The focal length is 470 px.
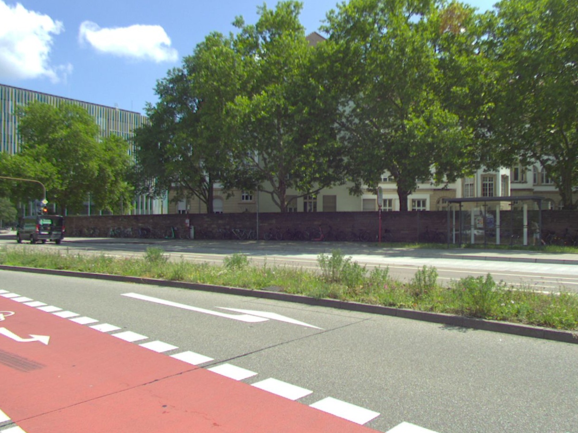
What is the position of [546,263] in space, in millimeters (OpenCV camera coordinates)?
(9891, 1751, 17481)

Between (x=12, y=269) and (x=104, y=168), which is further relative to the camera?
(x=104, y=168)

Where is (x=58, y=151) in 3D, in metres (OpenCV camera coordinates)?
(-28.30, -7.77, 60.05)

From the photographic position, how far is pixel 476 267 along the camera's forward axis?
56.0ft

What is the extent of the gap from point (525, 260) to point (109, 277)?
49.6 ft

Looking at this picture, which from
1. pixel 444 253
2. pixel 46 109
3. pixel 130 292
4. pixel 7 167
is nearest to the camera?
pixel 130 292

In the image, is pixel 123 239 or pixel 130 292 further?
pixel 123 239

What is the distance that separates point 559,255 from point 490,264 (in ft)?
12.3

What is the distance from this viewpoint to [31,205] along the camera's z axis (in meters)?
59.1

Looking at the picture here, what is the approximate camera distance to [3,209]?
81.6 metres

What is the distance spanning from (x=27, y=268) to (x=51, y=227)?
26.4m

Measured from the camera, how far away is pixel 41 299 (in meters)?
9.04

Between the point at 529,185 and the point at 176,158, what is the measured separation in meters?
46.8

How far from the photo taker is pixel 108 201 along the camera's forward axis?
6220 cm

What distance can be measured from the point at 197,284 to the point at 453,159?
19.0m

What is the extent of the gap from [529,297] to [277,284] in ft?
14.6

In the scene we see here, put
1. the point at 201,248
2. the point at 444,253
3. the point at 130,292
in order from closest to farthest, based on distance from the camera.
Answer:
the point at 130,292, the point at 444,253, the point at 201,248

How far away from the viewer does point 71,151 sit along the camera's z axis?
177 ft

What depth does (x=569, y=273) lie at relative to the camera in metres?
14.6

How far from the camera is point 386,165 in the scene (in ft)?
92.9

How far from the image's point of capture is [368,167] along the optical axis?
93.3 feet

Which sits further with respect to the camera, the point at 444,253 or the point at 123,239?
the point at 123,239

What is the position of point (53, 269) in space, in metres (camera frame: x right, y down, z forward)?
(-6.35, 1.39, 13.22)
